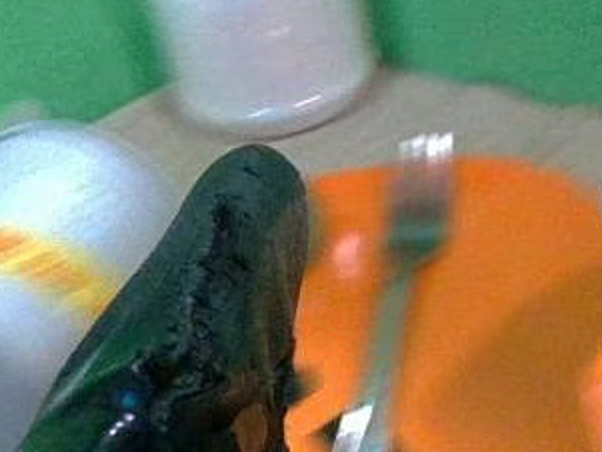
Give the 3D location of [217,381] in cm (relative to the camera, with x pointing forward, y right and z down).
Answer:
(7.0, -0.7, 1.3)

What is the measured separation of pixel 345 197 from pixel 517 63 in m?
0.118

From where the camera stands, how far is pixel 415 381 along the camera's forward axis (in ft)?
0.868

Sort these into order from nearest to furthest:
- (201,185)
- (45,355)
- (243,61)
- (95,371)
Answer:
(95,371), (201,185), (45,355), (243,61)

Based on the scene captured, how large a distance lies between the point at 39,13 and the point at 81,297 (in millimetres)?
234

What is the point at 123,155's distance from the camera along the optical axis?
0.880 ft

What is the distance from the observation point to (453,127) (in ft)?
1.280

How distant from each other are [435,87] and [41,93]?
0.205 metres

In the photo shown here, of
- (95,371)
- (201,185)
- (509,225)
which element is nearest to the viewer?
(95,371)

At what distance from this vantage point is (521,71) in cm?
38.7

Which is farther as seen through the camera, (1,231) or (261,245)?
(1,231)

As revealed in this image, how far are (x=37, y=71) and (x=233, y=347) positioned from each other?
388 mm

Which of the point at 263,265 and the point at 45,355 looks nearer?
the point at 263,265

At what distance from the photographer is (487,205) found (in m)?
0.318

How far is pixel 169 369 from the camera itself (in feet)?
0.223

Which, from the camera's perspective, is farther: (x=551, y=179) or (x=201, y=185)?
(x=551, y=179)

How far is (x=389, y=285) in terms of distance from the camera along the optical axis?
0.980 ft

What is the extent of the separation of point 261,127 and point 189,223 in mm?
328

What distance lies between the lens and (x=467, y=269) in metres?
0.298

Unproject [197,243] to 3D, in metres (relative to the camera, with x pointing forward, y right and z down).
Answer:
(0.080, -0.010, 0.001)

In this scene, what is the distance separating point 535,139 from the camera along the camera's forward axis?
36.7 centimetres

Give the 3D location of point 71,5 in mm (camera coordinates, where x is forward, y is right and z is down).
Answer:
(425, -119, -115)
